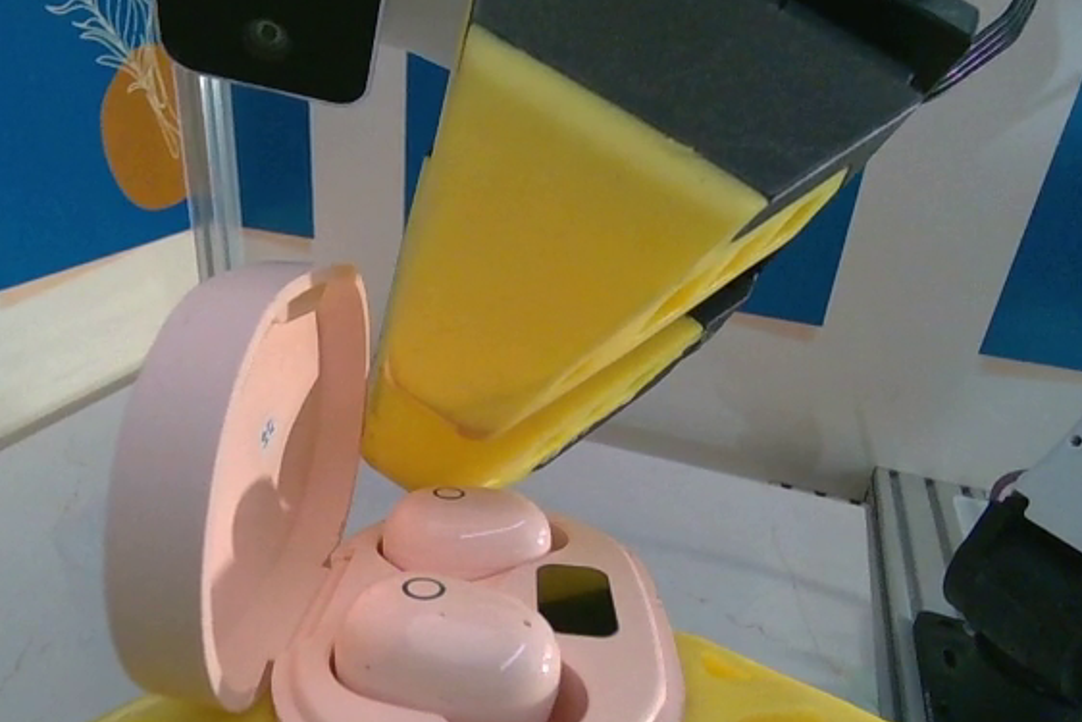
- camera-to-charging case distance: 74 millimetres
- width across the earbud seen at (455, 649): 12 millimetres
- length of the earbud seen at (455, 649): 20 millimetres
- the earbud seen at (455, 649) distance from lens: 66 millimetres
